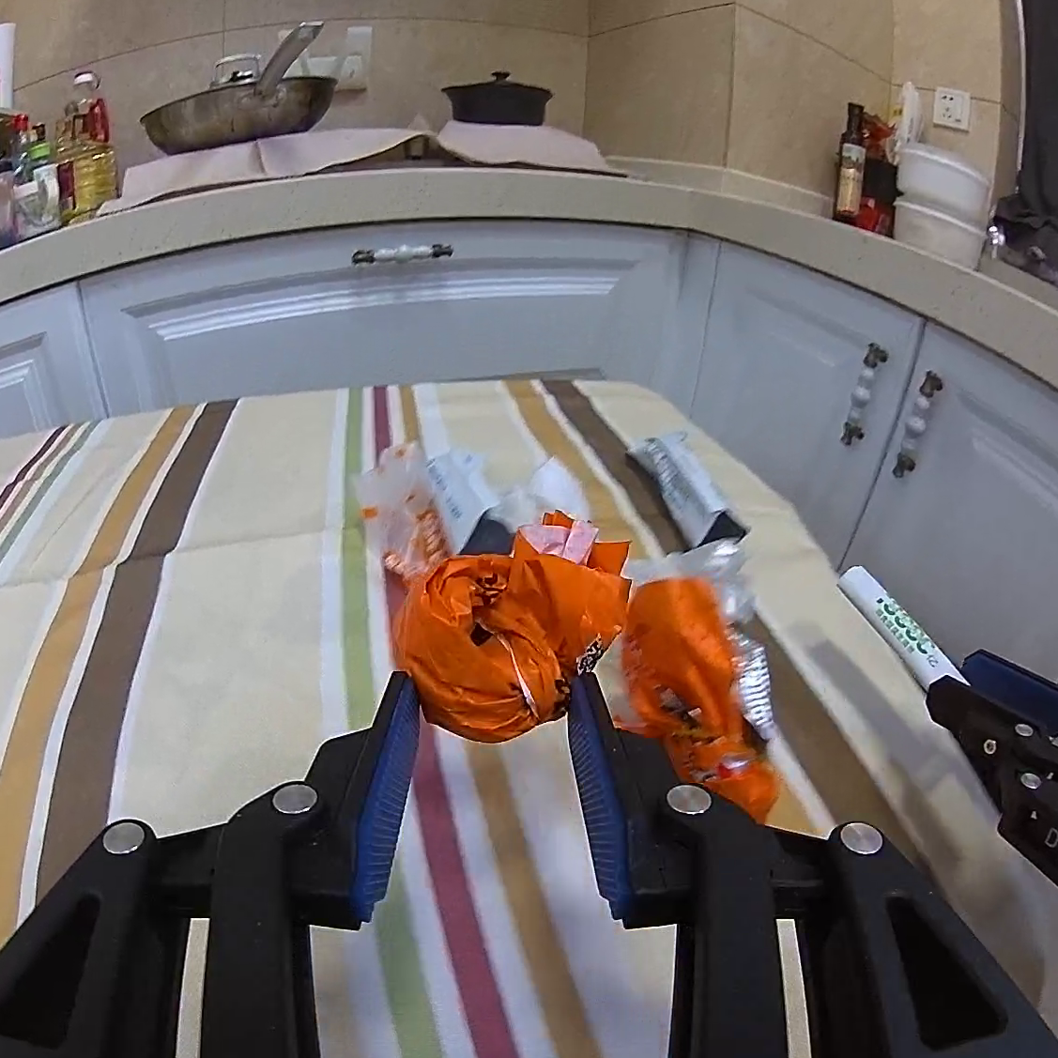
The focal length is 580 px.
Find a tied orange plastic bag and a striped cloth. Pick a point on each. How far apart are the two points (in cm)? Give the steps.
Tied orange plastic bag: at (491, 635), depth ≈ 11.3 cm
Striped cloth: at (69, 630), depth ≈ 22.6 cm
Difference in the image plane ≈ 21.0 cm
Depth difference = 22.6 - 11.3 = 11.3 cm
Straight-line distance = sqrt(difference in the image plane^2 + depth difference^2) = sqrt(21.0^2 + 11.3^2) = 23.8 cm
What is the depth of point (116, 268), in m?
0.492
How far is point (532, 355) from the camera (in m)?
0.757
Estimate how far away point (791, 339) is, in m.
0.605
